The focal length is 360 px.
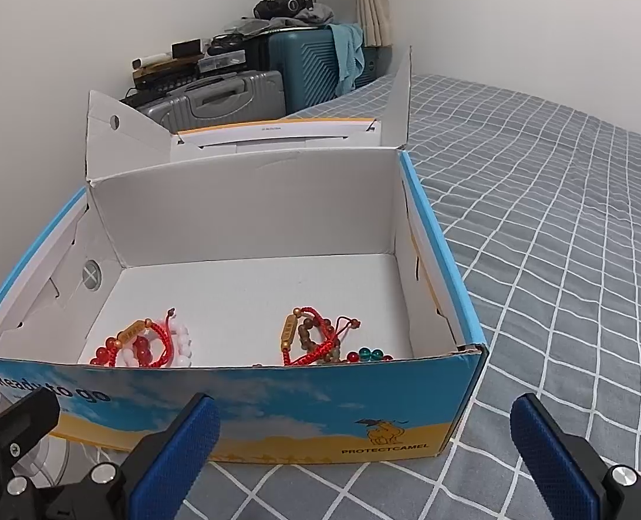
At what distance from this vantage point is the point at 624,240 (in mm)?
411

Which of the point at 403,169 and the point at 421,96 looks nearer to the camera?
the point at 403,169

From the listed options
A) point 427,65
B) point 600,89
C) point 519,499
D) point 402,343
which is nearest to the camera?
point 519,499

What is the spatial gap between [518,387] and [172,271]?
1.218 feet

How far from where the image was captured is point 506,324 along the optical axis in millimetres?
290

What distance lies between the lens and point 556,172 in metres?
0.622

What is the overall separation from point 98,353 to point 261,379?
238 mm

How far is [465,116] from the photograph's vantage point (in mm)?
898

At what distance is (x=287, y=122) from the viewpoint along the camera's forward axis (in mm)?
555

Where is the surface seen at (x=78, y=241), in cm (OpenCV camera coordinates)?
(-26.0, -2.7, 32.3)

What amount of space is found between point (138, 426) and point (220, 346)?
12.0 centimetres

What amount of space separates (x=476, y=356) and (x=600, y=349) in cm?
22.0

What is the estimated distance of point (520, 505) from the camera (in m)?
0.165

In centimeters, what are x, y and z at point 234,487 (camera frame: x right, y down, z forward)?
(-6.3, 14.9, 20.3)

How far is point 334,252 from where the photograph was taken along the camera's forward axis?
391 millimetres

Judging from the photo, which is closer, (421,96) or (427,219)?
(427,219)

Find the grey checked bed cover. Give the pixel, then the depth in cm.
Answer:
(623, 268), 35.3 cm

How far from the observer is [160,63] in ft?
2.754
